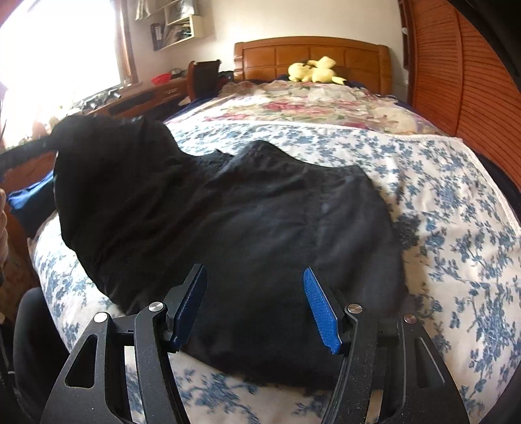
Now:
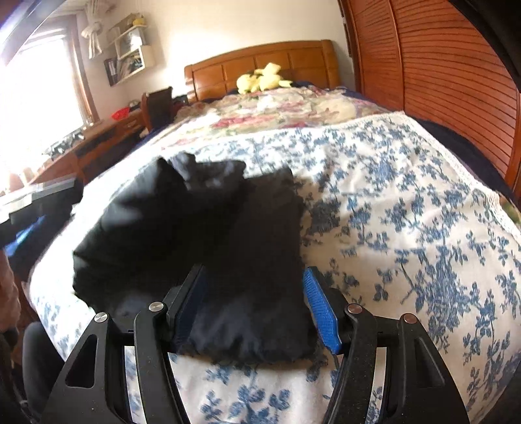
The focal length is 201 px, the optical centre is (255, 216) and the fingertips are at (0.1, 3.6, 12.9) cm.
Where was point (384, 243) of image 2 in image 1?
[455, 272]
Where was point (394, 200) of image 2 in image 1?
[464, 230]
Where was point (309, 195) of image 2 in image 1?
[388, 206]
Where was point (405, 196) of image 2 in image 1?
[471, 228]
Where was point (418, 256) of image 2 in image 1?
[485, 290]
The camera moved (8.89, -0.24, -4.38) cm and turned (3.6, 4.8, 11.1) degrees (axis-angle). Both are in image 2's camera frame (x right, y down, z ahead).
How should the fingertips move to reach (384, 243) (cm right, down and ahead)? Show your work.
Same point in image 1: (455, 272)
Lens distortion: too large to triangulate
Depth by eye ≈ 21.0 cm
Right of the camera ≈ 16.1 cm
Down from the camera ≈ 3.4 cm
From the fingertips = (right, down, depth) - fingertips = (16.1, 3.4, 21.0) - (0.1, 3.6, 12.9) = (16.0, -0.2, 8.1) cm
Between the fingers? no
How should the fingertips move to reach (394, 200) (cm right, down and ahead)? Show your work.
Same point in image 1: (464, 230)
Lens distortion: too large to triangulate
Depth by eye ≈ 24.1 cm
Right of the camera ≈ 20.2 cm
Down from the camera ≈ -2.3 cm
From the fingertips = (right, down, depth) - fingertips = (20.2, -2.3, 24.1) - (0.1, 3.6, 12.9) = (20.1, -5.9, 11.2) cm
Between the fingers? no
